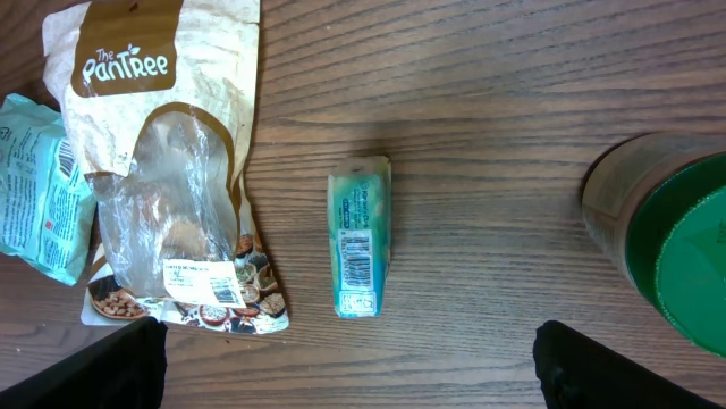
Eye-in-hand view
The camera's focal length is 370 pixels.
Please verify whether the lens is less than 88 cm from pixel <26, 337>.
yes
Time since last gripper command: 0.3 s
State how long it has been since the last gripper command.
0.3 s
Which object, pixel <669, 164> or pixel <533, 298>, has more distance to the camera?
pixel <533, 298>
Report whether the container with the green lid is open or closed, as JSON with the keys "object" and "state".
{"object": "container with green lid", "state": "closed"}
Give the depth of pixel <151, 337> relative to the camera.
~8.3 cm
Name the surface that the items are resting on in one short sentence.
The items are on a brown wooden surface with visible grain.
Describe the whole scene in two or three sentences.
Several packaged items lie on a wood-grain surface seen from above. On the left are a teal packet and a paper-look bag labelled The PanTree with a clear window, a small teal package sits near the middle, and a container with a green lid is at the right edge. Two black gripper fingers reach in from the bottom corners.
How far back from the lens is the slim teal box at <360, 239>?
~17.5 cm
